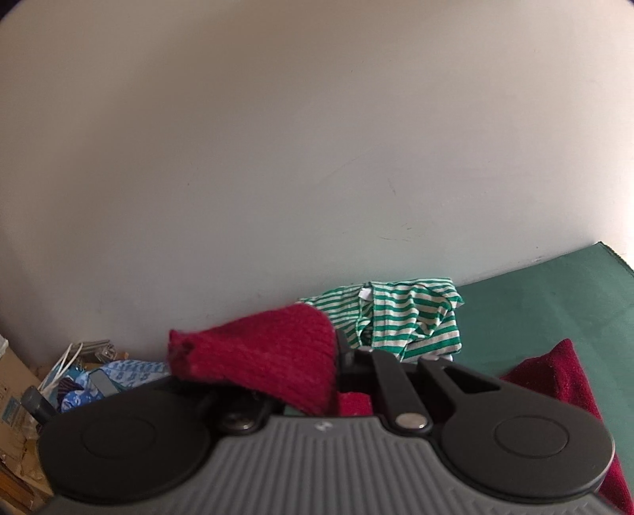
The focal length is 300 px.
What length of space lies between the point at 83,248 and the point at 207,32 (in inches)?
24.05

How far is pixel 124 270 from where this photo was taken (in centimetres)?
61.3

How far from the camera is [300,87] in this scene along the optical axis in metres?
0.40

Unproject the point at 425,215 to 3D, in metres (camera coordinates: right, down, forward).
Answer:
(0.169, -0.086, 0.490)

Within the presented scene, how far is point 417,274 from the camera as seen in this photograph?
549mm

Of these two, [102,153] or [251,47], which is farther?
[102,153]

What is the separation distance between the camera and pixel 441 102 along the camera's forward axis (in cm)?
38.1

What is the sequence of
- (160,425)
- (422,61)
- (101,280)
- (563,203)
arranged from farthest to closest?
(101,280) → (563,203) → (422,61) → (160,425)

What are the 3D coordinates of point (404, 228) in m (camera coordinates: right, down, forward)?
(0.135, -0.065, 0.508)

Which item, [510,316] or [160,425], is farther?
[510,316]

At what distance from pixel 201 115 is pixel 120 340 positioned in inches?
28.66

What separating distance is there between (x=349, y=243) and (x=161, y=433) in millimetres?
497

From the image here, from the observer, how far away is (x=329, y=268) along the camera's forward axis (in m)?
0.56

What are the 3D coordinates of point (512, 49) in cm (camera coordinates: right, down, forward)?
(29.8, -34.7, 30.8)

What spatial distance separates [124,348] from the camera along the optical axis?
763 mm

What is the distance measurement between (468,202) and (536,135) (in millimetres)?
186

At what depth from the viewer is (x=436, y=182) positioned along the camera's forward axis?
1.497ft

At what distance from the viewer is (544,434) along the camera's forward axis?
0.04m

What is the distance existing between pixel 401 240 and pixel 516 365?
294 millimetres

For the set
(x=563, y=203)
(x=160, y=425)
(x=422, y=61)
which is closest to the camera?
(x=160, y=425)

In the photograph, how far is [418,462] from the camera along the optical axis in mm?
46

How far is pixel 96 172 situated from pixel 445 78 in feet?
2.33
